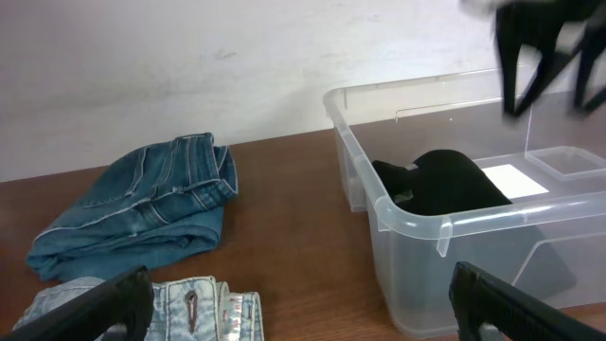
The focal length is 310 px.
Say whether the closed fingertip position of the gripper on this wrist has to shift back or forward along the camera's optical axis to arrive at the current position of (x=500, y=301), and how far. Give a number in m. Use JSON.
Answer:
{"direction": "back", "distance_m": 0.023}

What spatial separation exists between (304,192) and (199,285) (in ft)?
0.746

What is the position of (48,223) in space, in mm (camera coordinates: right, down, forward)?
(-379, 77, 451)

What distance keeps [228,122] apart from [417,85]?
35.6 cm

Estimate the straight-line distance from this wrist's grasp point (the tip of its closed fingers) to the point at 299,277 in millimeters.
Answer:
230

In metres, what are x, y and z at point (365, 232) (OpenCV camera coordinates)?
(0.073, 0.072, 0.361)

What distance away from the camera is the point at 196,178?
394mm

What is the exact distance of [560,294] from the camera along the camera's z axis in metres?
0.233

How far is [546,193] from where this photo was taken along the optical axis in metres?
0.375

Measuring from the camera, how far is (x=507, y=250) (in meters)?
0.190

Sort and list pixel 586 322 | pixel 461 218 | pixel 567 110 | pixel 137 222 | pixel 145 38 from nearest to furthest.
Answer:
pixel 461 218, pixel 586 322, pixel 137 222, pixel 567 110, pixel 145 38

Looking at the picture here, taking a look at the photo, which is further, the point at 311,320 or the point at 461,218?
the point at 311,320

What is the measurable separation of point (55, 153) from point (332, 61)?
555 mm

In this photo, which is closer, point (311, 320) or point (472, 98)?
point (311, 320)

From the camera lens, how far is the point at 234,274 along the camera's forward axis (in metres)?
0.324

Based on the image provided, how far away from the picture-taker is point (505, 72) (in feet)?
0.890

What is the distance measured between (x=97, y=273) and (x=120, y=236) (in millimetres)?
42

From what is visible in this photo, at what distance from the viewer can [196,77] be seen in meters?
0.550

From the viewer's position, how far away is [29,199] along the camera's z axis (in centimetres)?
52.0

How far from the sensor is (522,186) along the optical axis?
39.3 cm

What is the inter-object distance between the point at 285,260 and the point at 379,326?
11.8cm

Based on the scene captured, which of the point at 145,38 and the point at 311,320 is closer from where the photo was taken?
the point at 311,320

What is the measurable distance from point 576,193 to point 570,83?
0.151m

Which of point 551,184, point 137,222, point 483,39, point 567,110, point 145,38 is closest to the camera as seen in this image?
point 137,222

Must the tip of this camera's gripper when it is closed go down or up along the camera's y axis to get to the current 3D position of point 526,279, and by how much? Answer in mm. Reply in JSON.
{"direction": "down", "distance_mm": 43}

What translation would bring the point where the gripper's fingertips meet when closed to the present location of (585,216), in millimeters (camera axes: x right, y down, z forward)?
(157, -9, 73)

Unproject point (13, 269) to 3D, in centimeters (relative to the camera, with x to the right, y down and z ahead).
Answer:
(-35.4, 12.0, 37.2)
